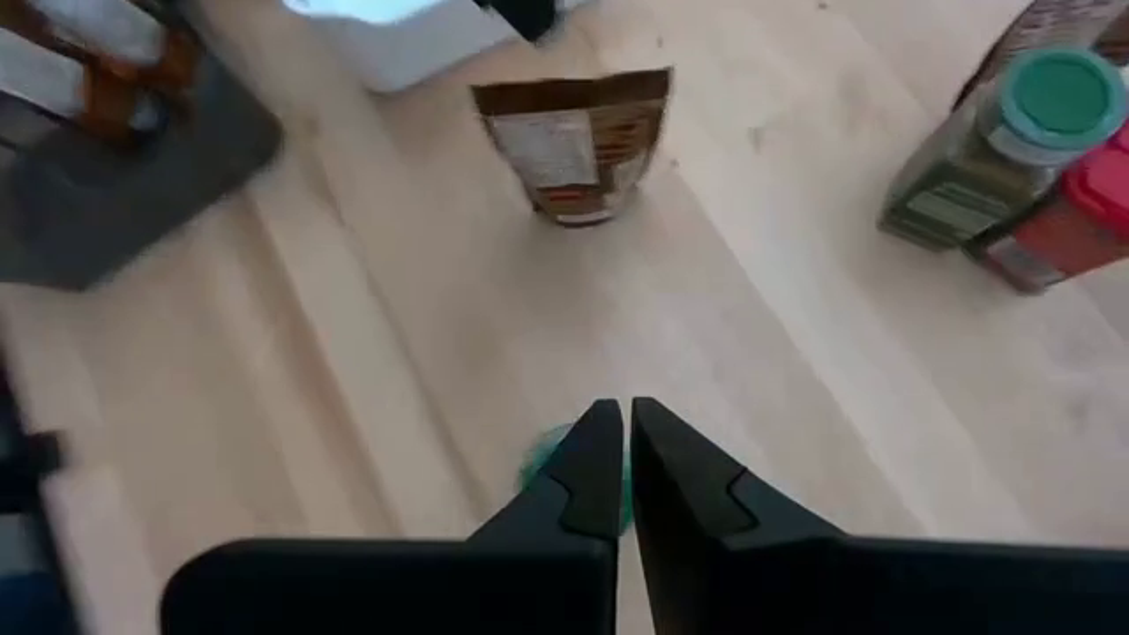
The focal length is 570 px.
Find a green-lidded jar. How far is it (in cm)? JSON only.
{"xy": [1041, 115], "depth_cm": 21.1}
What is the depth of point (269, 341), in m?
0.342
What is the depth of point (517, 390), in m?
0.319
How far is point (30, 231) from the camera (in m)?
0.375
